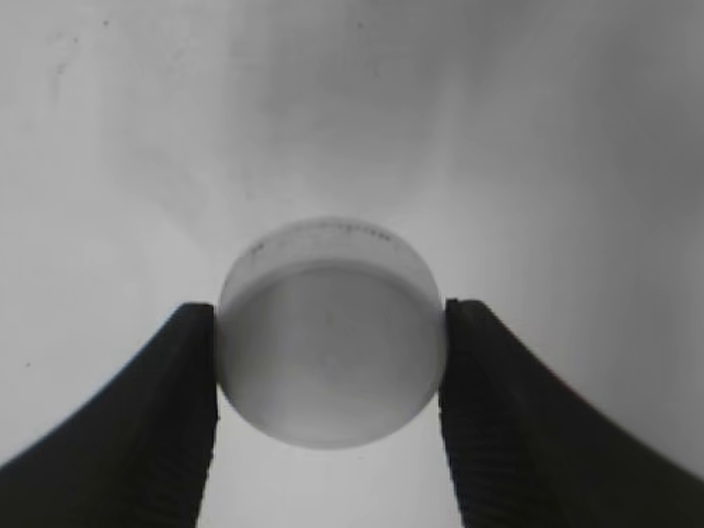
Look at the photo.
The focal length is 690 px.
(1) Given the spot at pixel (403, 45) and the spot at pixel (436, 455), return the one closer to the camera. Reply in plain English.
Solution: Out of the spot at pixel (403, 45) and the spot at pixel (436, 455), closest to the camera is the spot at pixel (403, 45).
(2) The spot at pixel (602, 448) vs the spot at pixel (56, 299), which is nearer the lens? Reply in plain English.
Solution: In the depth comparison of the spot at pixel (602, 448) and the spot at pixel (56, 299), the closer one is the spot at pixel (602, 448).
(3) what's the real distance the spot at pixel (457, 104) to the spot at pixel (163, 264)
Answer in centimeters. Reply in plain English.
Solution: The vector from the spot at pixel (457, 104) to the spot at pixel (163, 264) has a length of 8.7 centimeters.
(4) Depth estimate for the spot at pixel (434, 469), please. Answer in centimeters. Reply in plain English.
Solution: The spot at pixel (434, 469) sits 20.2 centimeters from the camera.
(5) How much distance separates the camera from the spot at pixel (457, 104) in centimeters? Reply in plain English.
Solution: Measured from the camera, the spot at pixel (457, 104) is 16.5 centimeters away.
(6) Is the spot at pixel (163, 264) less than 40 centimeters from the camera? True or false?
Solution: true
